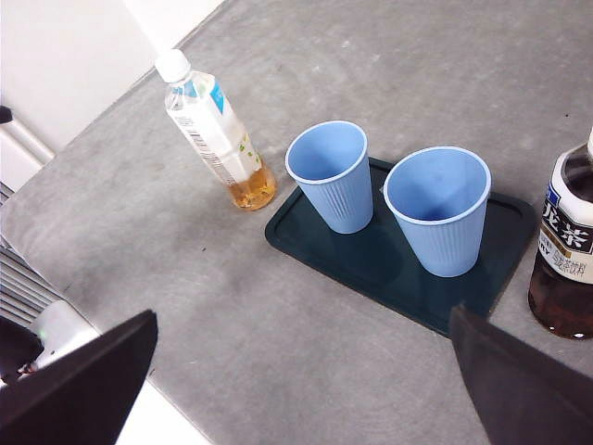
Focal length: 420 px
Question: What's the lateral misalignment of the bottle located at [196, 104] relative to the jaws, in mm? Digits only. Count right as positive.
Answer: -109

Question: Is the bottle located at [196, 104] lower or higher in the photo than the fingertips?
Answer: higher

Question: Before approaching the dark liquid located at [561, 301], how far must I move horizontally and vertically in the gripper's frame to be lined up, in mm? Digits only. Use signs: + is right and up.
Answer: [188, -95]

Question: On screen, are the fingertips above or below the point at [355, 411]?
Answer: above

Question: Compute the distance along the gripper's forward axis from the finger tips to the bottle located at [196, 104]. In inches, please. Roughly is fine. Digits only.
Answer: 13

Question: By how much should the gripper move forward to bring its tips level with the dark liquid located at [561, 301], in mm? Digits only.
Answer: 161

